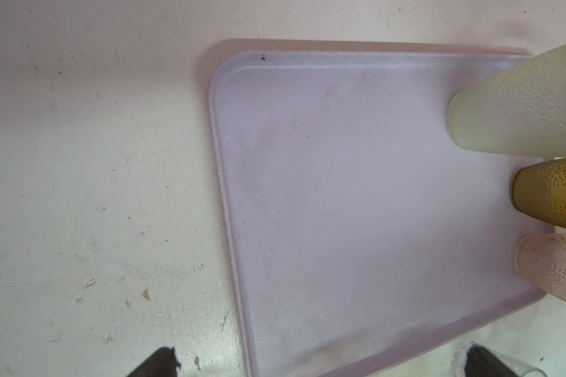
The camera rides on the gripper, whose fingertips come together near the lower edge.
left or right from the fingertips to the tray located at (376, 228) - Right.
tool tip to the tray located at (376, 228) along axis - 0.175 meters.
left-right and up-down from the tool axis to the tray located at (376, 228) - Right by 0.053 meters, down by 0.063 meters.
